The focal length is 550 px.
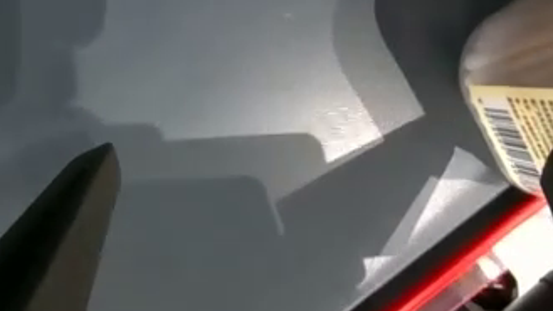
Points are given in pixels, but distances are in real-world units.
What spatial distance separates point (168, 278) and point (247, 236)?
0.024 m

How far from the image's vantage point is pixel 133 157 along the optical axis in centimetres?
14.3

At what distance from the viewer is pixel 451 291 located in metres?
0.164

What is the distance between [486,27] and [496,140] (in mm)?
31

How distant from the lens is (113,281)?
5.75 inches

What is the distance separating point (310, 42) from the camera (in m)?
0.148

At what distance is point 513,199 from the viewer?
165 millimetres

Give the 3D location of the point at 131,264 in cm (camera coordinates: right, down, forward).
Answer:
(-3.9, 2.9, 14.6)

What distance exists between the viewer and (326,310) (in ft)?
0.517

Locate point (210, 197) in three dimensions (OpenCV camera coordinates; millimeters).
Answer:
(-18, 12, 148)

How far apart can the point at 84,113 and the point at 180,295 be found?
5.4 cm

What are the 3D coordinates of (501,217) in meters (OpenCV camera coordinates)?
(0.069, 0.019, 0.164)

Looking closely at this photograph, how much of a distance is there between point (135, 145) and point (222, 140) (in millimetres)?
23

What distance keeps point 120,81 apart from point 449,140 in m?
0.093

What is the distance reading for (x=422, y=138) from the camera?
6.18 inches

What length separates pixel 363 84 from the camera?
152 millimetres

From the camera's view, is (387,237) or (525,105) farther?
(387,237)

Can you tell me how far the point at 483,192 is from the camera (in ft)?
0.531

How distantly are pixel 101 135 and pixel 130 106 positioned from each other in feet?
0.034
